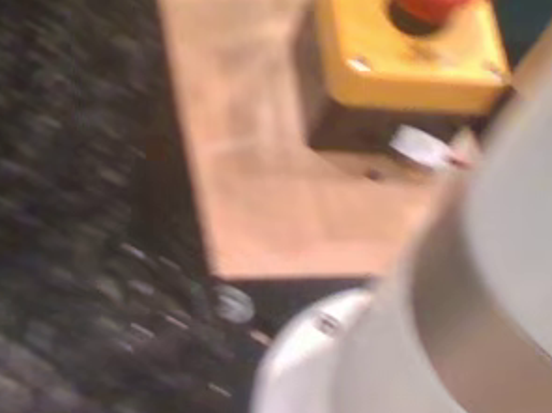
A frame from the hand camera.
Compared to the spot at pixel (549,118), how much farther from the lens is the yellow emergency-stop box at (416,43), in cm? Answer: around 20.9 cm
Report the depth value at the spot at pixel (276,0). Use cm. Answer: around 53.7 cm
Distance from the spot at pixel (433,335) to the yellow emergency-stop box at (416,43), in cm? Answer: around 18.4 cm
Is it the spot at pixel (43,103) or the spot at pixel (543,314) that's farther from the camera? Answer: the spot at pixel (43,103)
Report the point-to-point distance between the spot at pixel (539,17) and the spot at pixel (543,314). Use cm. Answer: around 24.9 cm
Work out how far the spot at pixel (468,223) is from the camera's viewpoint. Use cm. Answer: around 29.3 cm
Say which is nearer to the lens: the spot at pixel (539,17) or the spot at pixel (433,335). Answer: the spot at pixel (433,335)
